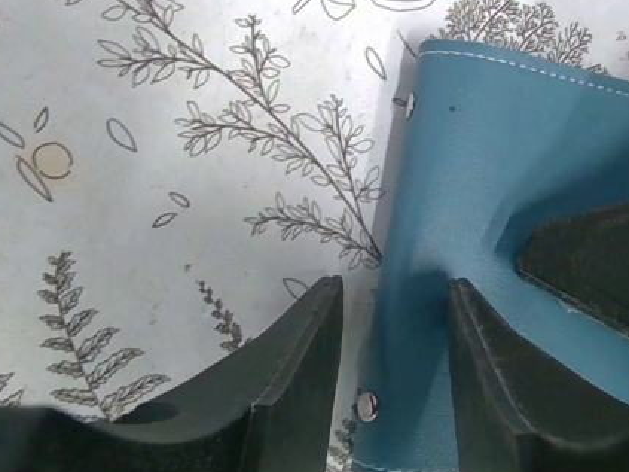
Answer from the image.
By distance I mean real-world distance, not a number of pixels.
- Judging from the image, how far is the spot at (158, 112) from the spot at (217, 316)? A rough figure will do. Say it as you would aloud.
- two inches
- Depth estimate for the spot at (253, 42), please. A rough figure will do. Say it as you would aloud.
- six inches
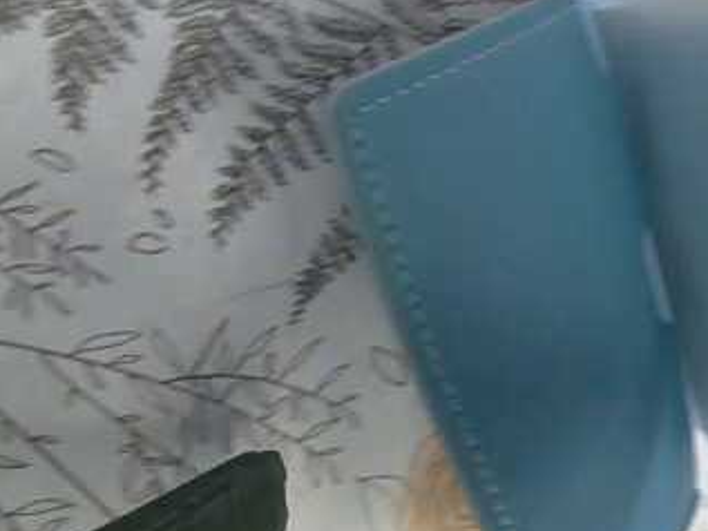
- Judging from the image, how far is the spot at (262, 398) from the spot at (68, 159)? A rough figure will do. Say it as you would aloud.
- two inches
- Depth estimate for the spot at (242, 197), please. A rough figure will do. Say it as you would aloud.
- six inches
